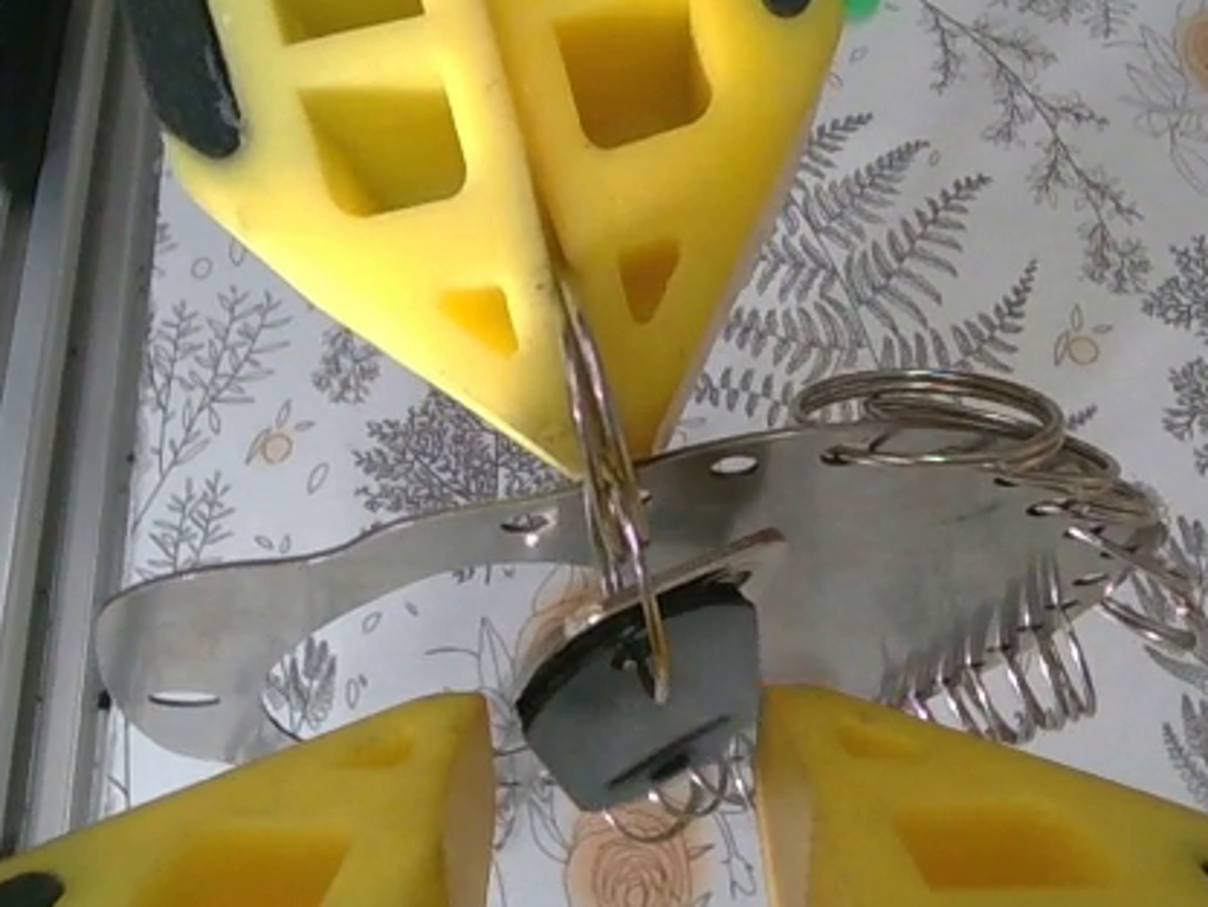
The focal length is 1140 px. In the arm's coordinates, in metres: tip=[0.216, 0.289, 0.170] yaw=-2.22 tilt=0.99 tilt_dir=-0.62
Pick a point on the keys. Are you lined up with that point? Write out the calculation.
Keys: pixel (627, 711)
Going straight down, the gripper lands at: (631, 774)
Error right in the picture ≈ 0.000 m
Error up in the picture ≈ 0.005 m
Picture right, in the arm's axes = (cos(yaw), sin(yaw)) = (cos(-2.22), sin(-2.22)) = (-0.605, -0.797)
Picture up, in the arm's axes = (-sin(yaw), cos(yaw)) = (0.797, -0.605)
Move = error right × picture right + error up × picture up = 0.000 × (-0.605, -0.797) + 0.005 × (0.797, -0.605) = (0.004, -0.003) m
New position = tip + move = (0.216, 0.289) + (0.004, -0.003) = (0.220, 0.286) m
Length of the move = √(0.004² + (-0.003)²) = 0.005 m
Lined up (within 0.02 m)? 0.005 < 0.02, so yes
